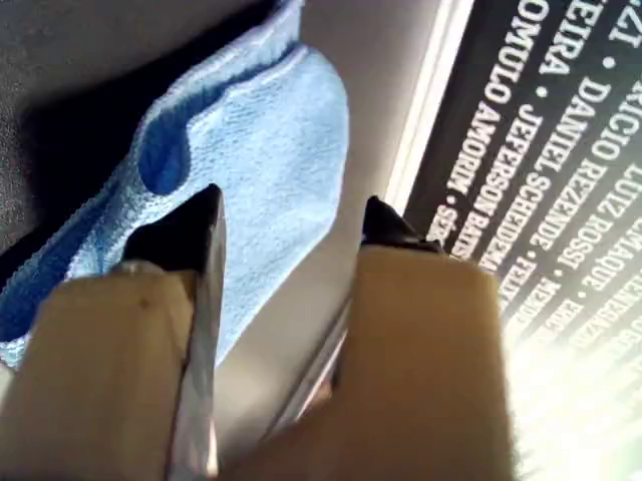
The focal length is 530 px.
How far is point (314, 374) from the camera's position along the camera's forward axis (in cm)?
75.6

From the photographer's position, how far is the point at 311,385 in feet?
2.459

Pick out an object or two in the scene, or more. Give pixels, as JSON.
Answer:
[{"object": "cloth", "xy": [270, 129]}]

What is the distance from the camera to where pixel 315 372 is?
2.485ft
